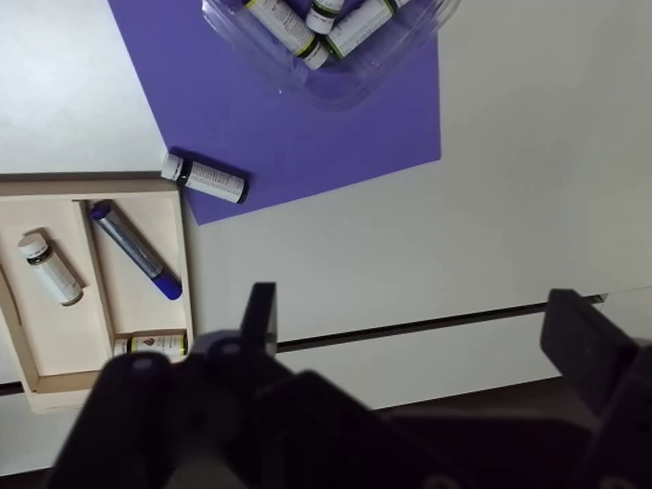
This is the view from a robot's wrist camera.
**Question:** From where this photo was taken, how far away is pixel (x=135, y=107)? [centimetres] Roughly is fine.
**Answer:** Approx. 43 cm.

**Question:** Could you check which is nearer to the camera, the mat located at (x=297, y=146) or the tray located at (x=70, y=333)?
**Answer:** The mat.

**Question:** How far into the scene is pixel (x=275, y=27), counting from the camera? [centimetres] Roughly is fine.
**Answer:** Approx. 39 cm.

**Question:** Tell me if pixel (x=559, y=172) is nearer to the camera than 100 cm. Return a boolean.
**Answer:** True

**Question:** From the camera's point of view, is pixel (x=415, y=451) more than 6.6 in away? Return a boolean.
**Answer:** False

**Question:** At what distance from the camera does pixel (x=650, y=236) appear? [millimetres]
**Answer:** Approx. 664 mm.

